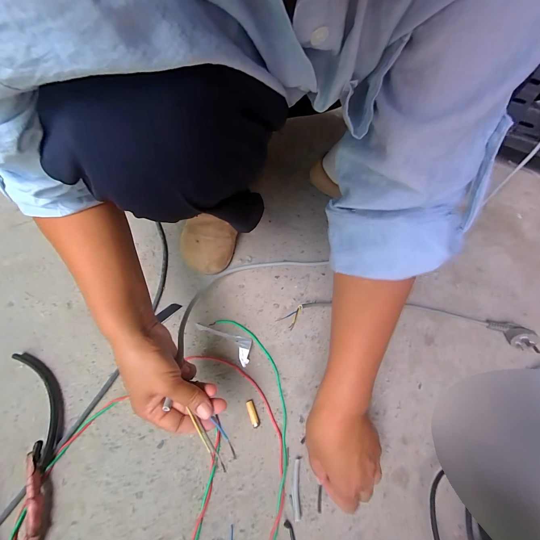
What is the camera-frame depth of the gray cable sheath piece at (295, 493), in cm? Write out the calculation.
Opposite edges: (296, 456), (296, 521)
Actual size across the line of sight ≈ 8.1 cm
Apparent size = 521 - 456 = 65 px
Focal length ≈ 260 px
Distance = focal length × actual size / apparent size = 260 × 8.1 / 65 = 32.4 cm
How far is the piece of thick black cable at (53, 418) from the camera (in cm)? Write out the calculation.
Opposite edges: (16, 353), (46, 467)
Actual size across the line of sight ≈ 16.5 cm
Apparent size = √((46 - 16)² + (467 - 353)²) = 118 px
Distance = focal length × actual size / apparent size = 260 × 16.5 / 118 = 36.4 cm
